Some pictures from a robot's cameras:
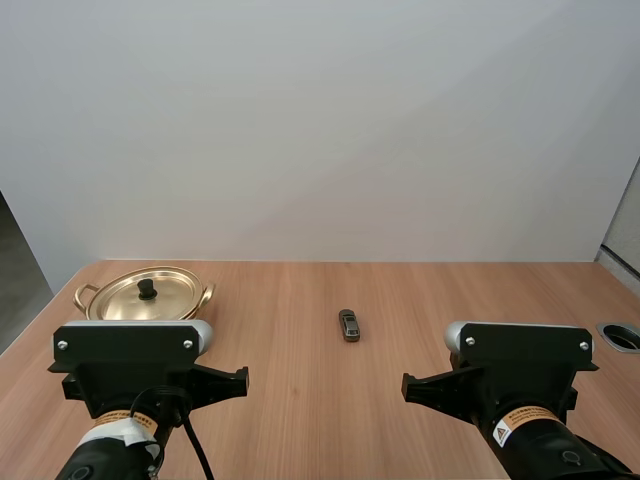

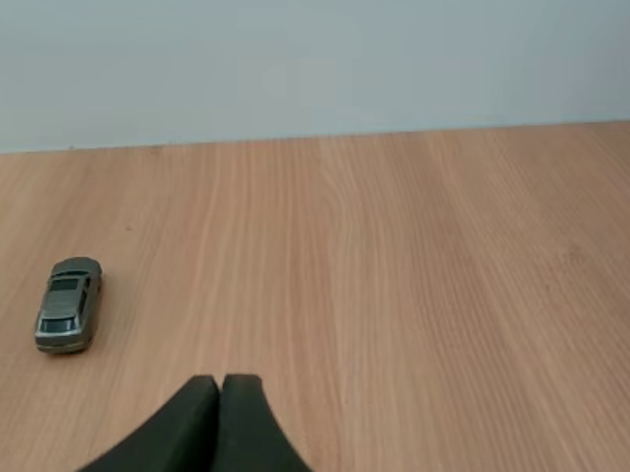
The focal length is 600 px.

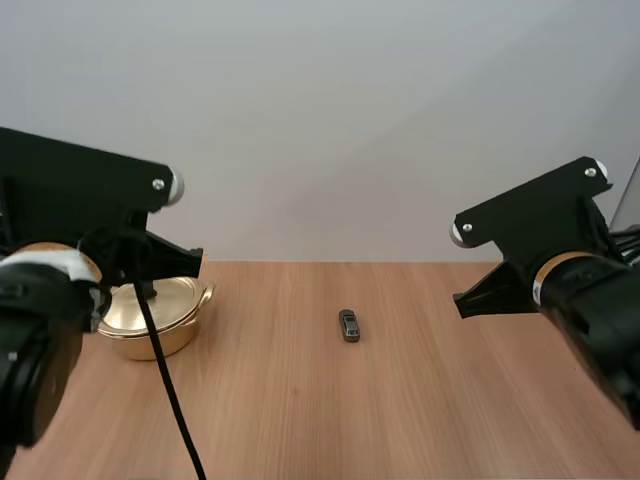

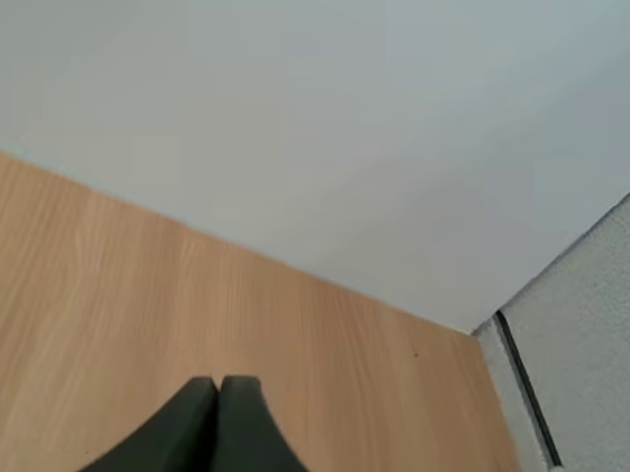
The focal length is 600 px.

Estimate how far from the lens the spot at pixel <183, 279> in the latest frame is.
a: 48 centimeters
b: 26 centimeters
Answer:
a: 48 centimeters
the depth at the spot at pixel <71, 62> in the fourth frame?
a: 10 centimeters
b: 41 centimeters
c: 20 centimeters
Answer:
b: 41 centimeters
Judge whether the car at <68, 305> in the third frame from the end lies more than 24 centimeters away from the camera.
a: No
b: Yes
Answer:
b: Yes
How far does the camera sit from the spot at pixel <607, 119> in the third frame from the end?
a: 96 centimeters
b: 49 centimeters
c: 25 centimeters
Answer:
b: 49 centimeters
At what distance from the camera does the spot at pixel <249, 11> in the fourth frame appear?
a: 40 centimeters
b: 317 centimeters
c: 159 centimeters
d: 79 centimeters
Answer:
a: 40 centimeters
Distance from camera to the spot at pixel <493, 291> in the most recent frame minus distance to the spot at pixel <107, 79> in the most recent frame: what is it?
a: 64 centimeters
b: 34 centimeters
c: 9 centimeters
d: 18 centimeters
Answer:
d: 18 centimeters
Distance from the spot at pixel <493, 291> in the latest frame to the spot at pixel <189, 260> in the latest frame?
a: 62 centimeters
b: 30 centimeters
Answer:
b: 30 centimeters
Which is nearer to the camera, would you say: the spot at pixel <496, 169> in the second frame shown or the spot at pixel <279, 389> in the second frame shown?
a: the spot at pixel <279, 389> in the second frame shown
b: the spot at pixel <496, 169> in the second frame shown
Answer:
a: the spot at pixel <279, 389> in the second frame shown
